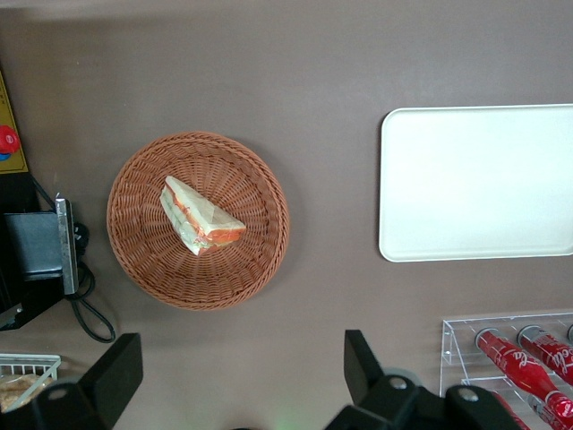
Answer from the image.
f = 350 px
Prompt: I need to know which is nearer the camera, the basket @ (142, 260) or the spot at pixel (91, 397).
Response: the spot at pixel (91, 397)

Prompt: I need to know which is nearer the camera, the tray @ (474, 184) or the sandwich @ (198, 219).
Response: the sandwich

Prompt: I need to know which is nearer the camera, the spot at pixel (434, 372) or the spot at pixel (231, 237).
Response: the spot at pixel (231, 237)

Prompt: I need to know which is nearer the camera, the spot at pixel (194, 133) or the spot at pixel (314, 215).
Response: the spot at pixel (194, 133)

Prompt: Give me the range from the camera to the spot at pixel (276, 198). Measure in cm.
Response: 55.2 cm

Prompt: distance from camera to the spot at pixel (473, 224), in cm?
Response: 62.4 cm

